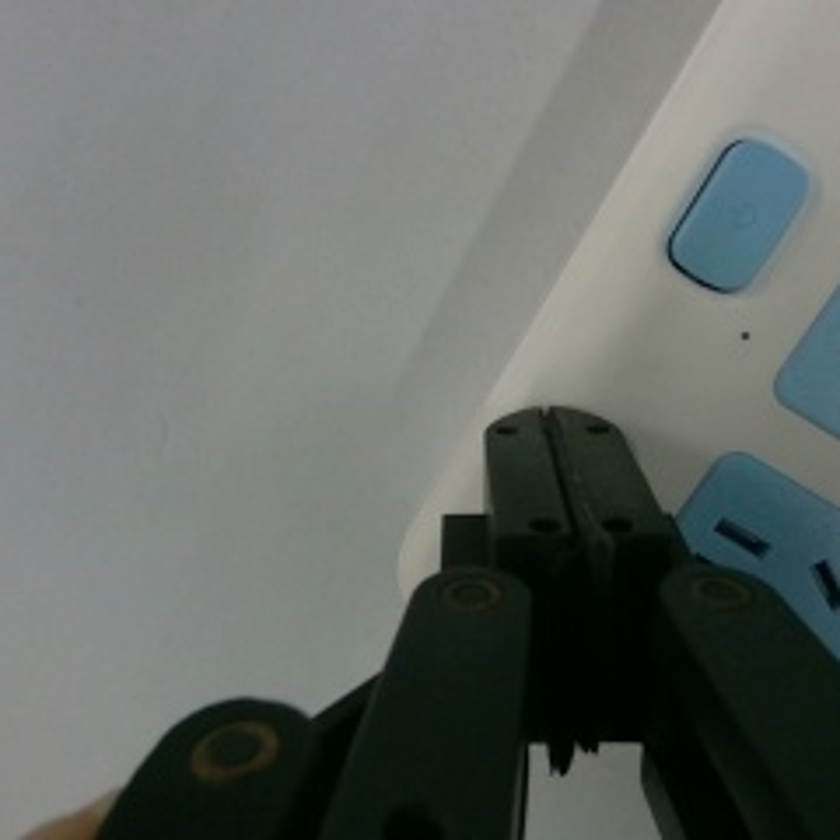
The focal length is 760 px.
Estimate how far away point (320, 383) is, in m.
0.141
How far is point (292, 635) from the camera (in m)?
0.156
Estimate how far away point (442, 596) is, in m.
0.070
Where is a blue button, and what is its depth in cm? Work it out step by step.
Pixel: (733, 211)
Edges: (697, 278), (781, 153)
Span in the image = sqrt((781 - 697)**2 + (278 - 153)**2) = 151 px
Physical span ~ 1.8 cm
Distance from the camera = focal length * physical span / span in the image = 760 * 1.8 / 151 = 9.1 cm
